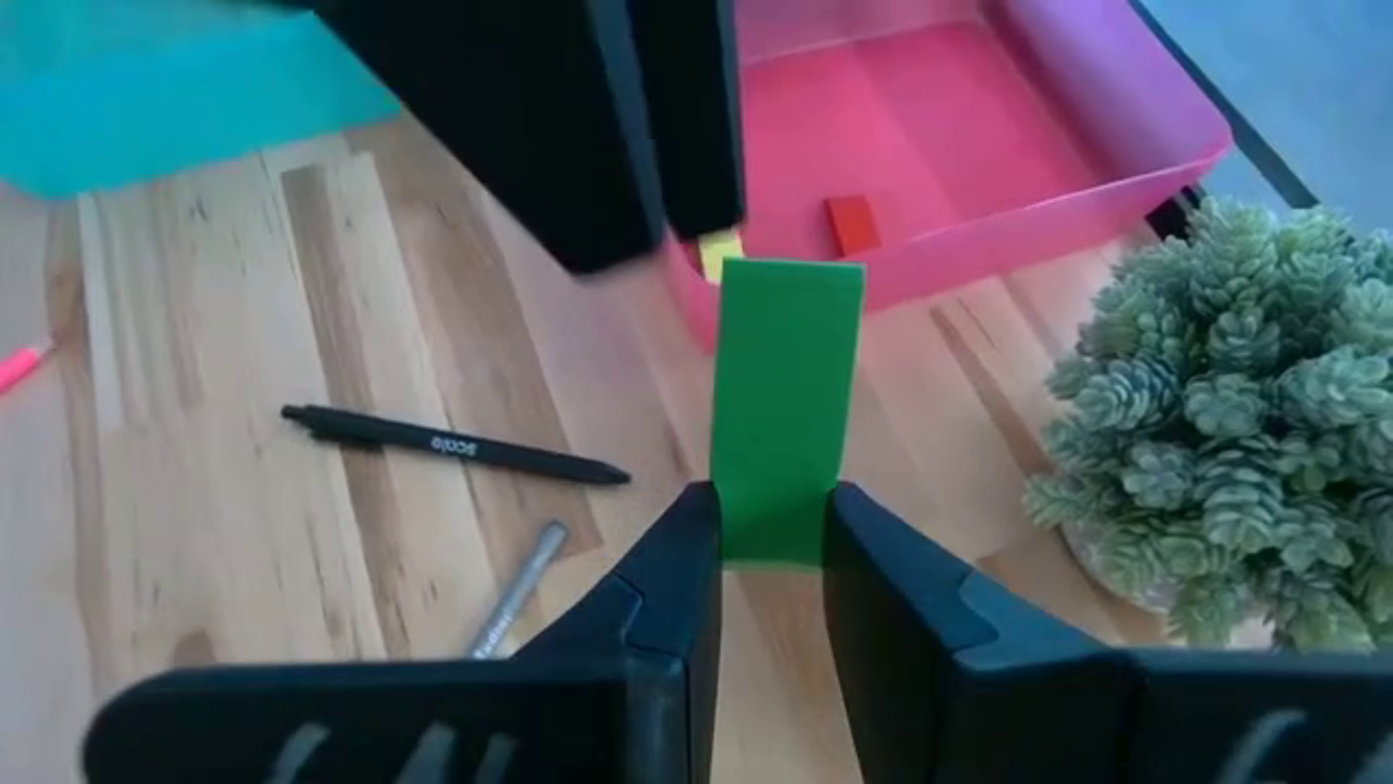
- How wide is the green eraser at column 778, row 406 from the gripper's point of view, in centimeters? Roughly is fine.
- ~2 centimeters.
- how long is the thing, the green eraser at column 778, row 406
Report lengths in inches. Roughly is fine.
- ~2 inches.
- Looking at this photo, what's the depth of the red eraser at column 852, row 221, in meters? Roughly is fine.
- ~0.35 meters.
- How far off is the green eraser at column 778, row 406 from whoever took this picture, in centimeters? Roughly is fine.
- ~10 centimeters.
